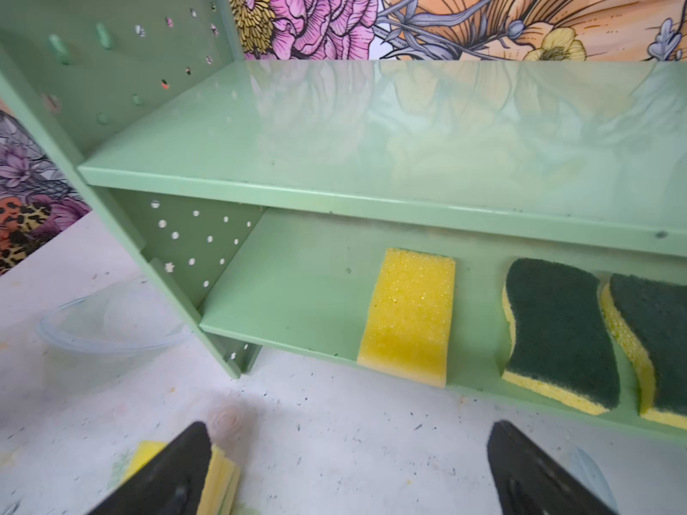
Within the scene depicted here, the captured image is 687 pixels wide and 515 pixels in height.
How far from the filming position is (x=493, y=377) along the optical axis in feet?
0.717

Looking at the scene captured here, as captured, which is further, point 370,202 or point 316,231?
point 316,231

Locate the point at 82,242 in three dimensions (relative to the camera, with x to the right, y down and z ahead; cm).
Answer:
(-51.4, -2.7, 58.3)

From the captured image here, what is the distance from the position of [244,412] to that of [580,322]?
13.67 inches

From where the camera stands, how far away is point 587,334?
209 mm

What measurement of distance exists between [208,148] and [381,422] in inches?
11.85

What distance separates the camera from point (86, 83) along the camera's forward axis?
18.0cm

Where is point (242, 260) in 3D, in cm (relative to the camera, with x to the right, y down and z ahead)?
(-11.2, 0.5, 32.4)

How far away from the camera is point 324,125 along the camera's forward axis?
0.180 metres

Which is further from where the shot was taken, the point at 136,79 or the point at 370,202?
the point at 136,79

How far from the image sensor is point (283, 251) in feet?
1.081

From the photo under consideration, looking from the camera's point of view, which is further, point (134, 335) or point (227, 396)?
point (134, 335)

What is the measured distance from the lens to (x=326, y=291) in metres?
0.288

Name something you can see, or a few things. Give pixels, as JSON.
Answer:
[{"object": "clear bowl", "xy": [109, 329]}]

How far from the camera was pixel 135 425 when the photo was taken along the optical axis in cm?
33.8

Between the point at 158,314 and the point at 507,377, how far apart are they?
47.1cm

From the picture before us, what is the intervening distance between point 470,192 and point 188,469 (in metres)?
0.134

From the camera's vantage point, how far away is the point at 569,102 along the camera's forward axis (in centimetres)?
17.6
